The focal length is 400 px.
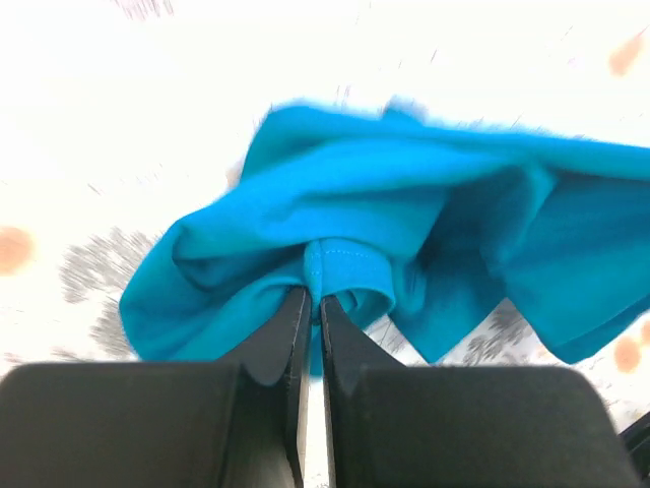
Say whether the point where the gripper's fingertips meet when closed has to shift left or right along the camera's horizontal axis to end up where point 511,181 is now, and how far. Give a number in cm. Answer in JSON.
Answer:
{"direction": "right", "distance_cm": 9.4}

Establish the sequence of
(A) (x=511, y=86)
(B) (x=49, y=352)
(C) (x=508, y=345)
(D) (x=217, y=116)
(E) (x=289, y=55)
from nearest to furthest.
(B) (x=49, y=352) → (D) (x=217, y=116) → (E) (x=289, y=55) → (C) (x=508, y=345) → (A) (x=511, y=86)

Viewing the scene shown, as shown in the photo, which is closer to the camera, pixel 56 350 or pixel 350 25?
pixel 56 350

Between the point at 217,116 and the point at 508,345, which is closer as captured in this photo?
the point at 217,116

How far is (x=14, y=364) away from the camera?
24.6cm

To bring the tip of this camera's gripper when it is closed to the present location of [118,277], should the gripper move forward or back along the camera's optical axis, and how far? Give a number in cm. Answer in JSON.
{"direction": "forward", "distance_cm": 11.8}

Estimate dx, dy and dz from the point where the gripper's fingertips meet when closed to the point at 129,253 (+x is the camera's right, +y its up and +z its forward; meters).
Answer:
(-0.127, 0.014, 0.122)

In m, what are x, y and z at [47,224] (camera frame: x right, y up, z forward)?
(-0.176, 0.015, 0.258)

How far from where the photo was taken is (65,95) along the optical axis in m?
0.267

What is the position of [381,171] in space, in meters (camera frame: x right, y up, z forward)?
(0.028, 0.033, 0.174)

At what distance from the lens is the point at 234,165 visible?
0.977ft

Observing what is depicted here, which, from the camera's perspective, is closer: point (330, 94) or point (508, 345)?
point (330, 94)

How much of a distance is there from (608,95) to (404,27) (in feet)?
0.823

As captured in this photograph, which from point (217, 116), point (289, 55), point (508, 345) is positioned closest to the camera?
point (217, 116)

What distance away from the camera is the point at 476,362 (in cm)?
34.8

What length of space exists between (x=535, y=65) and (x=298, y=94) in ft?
0.843

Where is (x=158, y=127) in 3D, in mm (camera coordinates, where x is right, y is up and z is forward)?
(-113, 86, 284)

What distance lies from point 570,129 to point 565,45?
91 mm

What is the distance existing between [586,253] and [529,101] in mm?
243

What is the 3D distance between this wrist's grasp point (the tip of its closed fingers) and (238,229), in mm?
40

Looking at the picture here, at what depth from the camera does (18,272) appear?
0.822ft

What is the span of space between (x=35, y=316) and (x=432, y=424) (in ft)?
0.959

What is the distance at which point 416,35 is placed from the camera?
0.358 meters

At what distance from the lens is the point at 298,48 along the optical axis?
0.322 m

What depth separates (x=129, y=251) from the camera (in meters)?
0.271

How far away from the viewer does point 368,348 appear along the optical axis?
0.087 metres

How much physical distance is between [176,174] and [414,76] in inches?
8.80
